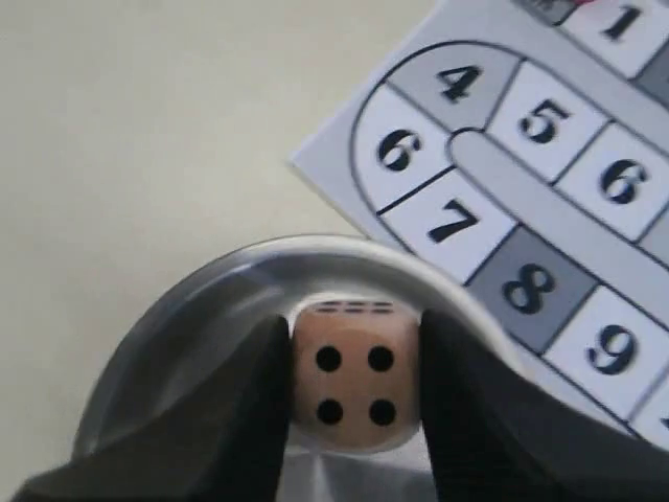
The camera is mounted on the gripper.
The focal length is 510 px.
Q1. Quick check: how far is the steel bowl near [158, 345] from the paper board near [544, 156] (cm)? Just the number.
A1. 20.1

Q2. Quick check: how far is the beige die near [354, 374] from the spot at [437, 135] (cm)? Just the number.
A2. 17.9

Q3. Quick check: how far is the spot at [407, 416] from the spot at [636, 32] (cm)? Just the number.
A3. 25.2

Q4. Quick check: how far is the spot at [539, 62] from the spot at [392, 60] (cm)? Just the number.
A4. 7.5

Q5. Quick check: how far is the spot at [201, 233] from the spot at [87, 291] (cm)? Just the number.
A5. 6.2

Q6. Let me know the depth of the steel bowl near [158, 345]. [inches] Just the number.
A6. 8.5

